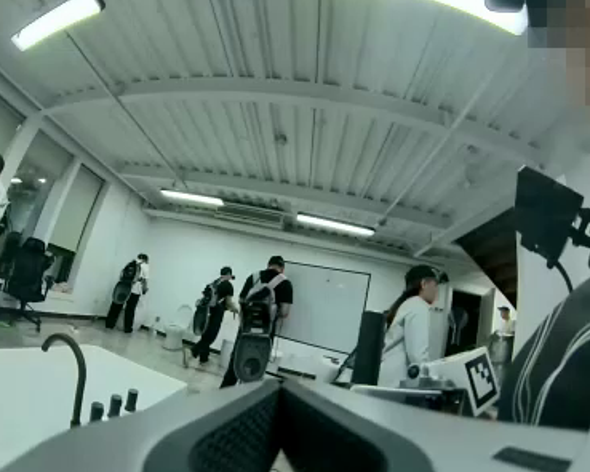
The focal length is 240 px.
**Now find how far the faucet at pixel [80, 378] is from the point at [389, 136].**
2.55 m

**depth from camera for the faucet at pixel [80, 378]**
0.42 m

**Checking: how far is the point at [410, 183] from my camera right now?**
2.34 m

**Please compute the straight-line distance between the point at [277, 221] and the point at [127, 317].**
3.06 m

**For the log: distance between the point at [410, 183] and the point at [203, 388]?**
3.13 m

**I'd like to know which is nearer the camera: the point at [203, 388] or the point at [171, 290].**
the point at [203, 388]

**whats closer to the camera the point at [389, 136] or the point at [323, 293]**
the point at [389, 136]

